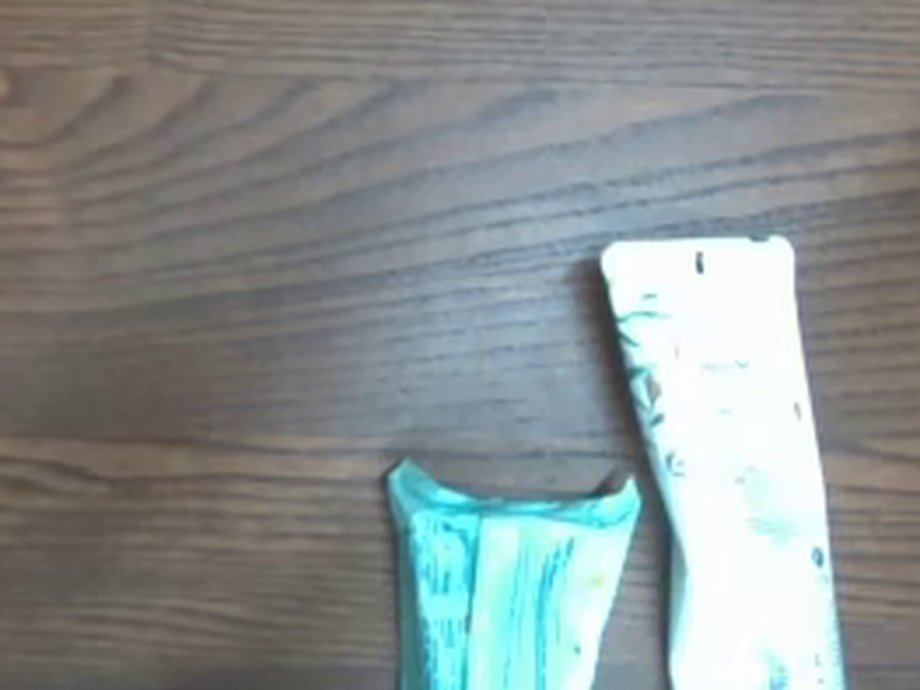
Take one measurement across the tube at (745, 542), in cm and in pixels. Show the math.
Actual span ≈ 4.9 cm
Endpoints: (672, 552), (828, 531)
Span in pixels = √((828 - 672)² + (552 - 531)²) = 157 px
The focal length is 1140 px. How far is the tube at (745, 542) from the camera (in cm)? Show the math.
Depth = focal length · actual span / span in pixels = 1140 · 4.9 / 157 = 35.6 cm
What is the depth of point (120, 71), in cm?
38.7
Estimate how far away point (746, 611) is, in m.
0.326
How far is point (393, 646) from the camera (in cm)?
36.3
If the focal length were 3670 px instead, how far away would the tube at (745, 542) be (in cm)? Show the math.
Depth = focal length · actual span / span in pixels = 3670 · 4.9 / 157 = 114.5 cm
